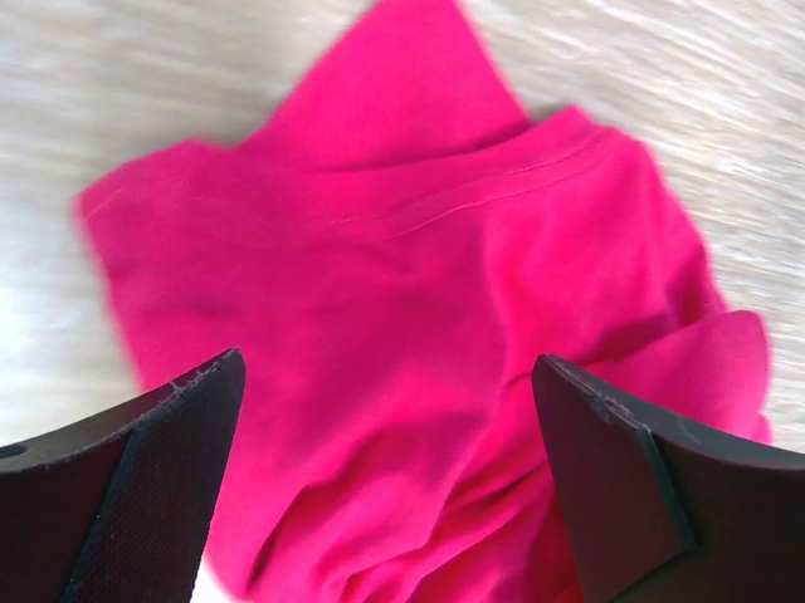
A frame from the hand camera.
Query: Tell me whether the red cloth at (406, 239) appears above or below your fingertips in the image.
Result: The red cloth at (406, 239) appears above the fingertips in the image.
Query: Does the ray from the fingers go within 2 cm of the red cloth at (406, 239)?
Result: Yes
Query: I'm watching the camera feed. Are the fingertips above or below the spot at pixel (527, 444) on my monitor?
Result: The fingertips appear above the spot at pixel (527, 444) in the image.
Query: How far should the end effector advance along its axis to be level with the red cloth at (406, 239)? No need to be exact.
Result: Close to 5 cm.
